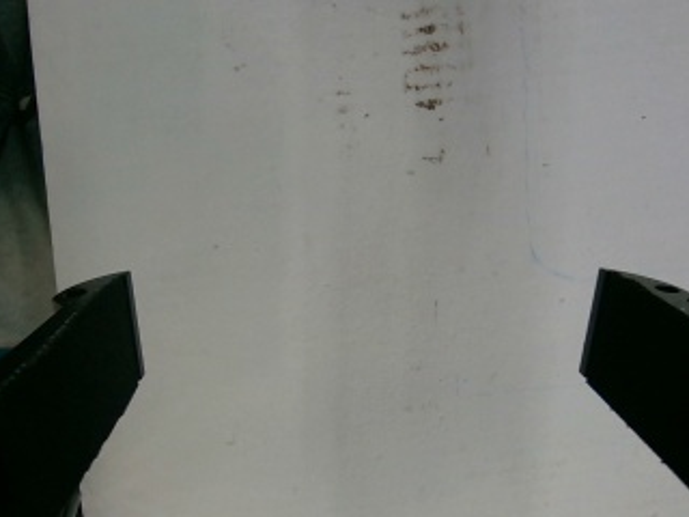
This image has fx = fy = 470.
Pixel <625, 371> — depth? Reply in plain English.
3.6 inches from the camera.
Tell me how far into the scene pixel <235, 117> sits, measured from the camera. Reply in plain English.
11.1 inches from the camera.
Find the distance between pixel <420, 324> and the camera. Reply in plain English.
Somewhere near 12.1 inches.
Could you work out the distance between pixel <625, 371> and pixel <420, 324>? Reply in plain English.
Roughly 8.6 inches.
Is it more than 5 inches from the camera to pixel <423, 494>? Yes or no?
yes
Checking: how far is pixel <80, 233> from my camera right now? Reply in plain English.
It's roughly 10.9 inches from the lens.
